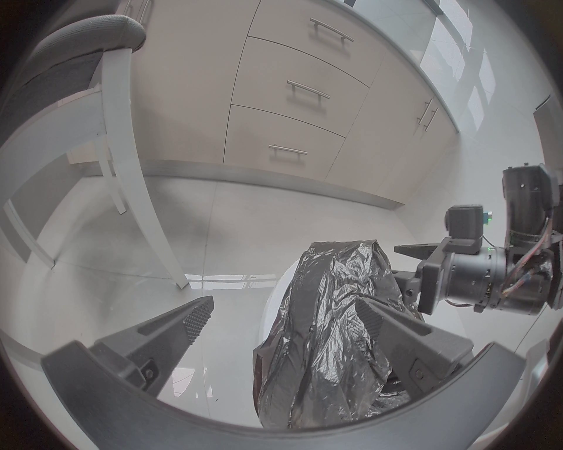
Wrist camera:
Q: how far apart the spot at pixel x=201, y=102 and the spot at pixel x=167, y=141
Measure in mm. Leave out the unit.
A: 189
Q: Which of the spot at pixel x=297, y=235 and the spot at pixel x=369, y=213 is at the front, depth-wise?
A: spot at pixel x=297, y=235
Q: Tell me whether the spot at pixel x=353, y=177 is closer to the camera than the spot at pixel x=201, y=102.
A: no
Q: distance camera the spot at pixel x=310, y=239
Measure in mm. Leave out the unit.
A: 567
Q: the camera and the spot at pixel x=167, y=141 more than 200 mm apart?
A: yes
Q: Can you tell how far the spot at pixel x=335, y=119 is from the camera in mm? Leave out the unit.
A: 480
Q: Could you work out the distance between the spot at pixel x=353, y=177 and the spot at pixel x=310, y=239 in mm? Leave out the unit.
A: 411
